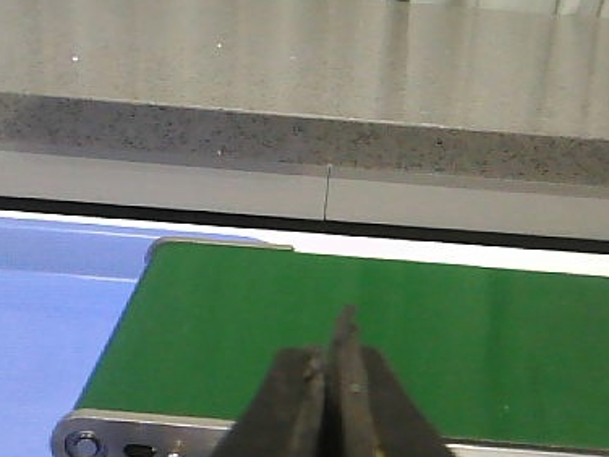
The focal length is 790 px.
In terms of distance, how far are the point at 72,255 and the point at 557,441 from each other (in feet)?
1.12

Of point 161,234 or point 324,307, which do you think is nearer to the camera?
point 324,307

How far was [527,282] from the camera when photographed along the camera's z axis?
0.42m

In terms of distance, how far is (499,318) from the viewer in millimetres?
388

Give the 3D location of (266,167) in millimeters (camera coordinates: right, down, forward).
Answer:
(-29, -47, 615)

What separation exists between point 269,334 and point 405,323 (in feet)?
0.22

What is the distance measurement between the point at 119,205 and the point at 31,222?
11.1 centimetres

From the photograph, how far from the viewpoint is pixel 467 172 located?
1.982 feet

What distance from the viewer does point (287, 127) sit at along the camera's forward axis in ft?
1.94

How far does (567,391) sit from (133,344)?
0.19 meters

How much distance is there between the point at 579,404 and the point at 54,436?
0.686 ft

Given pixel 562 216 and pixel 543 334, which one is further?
pixel 562 216

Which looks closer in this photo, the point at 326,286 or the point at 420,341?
the point at 420,341

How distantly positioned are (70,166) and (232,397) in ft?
1.17

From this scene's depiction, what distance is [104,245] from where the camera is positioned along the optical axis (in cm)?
53.0

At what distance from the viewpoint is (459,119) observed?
609 millimetres

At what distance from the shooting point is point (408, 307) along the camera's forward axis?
39.3 centimetres

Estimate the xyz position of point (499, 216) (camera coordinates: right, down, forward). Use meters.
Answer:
(0.156, -0.010, 0.630)

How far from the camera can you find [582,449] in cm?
30.5

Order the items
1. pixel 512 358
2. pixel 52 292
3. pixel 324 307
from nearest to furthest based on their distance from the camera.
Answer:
pixel 512 358
pixel 324 307
pixel 52 292

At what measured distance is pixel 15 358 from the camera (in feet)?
1.46

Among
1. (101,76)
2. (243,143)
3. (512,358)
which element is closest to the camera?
(512,358)

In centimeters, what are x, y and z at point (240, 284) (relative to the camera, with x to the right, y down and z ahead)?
(-3.2, 2.8, 40.4)
